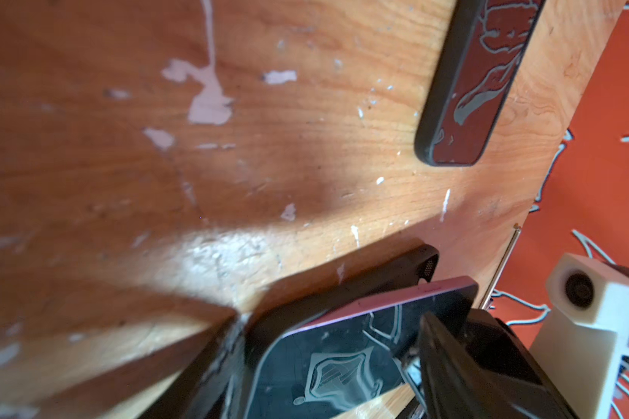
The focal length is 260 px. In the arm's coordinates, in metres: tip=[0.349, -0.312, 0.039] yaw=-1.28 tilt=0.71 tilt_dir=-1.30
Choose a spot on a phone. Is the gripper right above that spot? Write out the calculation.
Phone: pixel (330, 366)
Where the gripper would land: (303, 306)
Gap right in the image ~ 0.006 m
Gap up in the image ~ -0.033 m
Image right, in the arm's axes = (cos(yaw), sin(yaw)) = (cos(-1.28), sin(-1.28)) = (0.287, -0.958)
Image up, in the arm's axes = (-sin(yaw), cos(yaw)) = (0.958, 0.287)
Move = gap right * image right + gap up * image up = 0.006 * (0.287, -0.958) + (-0.033) * (0.958, 0.287) = (-0.030, -0.015) m
Target = tip + move = (0.349, -0.312) + (-0.030, -0.015) = (0.319, -0.327) m
Distance to move = sqrt((-0.030)**2 + (-0.015)**2) = 0.034 m
Lined up (within 0.02 m)? 0.034 >= 0.02, so no
